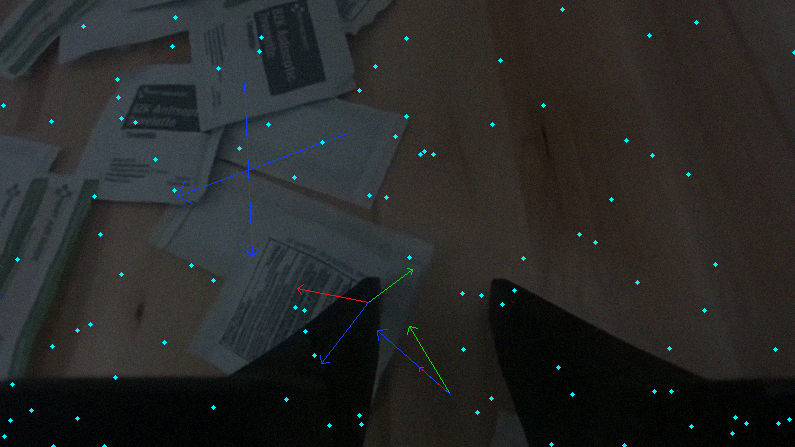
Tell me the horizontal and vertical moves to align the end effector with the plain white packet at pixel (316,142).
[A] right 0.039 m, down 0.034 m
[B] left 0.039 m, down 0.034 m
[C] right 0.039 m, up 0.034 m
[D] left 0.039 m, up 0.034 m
[D] left 0.039 m, up 0.034 m
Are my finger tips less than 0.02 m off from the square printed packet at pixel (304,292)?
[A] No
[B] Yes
[A] No
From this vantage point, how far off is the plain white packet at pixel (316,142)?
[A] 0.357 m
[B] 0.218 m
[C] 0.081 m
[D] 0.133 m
[D] 0.133 m
